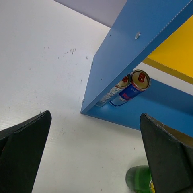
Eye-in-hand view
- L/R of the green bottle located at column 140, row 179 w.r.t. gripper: right
